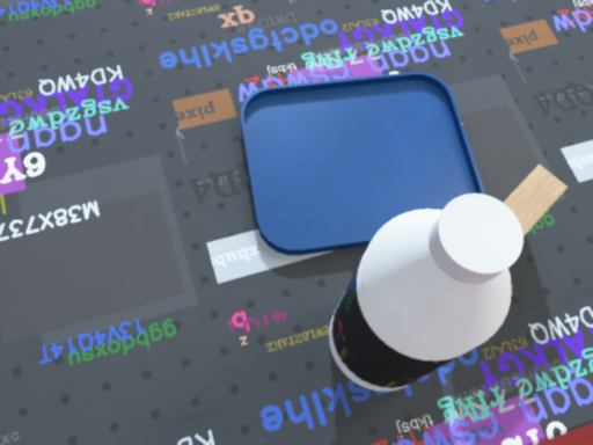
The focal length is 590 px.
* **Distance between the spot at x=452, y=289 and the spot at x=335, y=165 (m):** 0.20 meters
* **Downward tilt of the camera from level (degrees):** 66 degrees
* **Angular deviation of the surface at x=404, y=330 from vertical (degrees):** 30 degrees
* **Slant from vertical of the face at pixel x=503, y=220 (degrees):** 90 degrees
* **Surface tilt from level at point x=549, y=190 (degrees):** 0 degrees
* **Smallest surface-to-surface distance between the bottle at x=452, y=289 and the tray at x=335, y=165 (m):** 0.03 meters
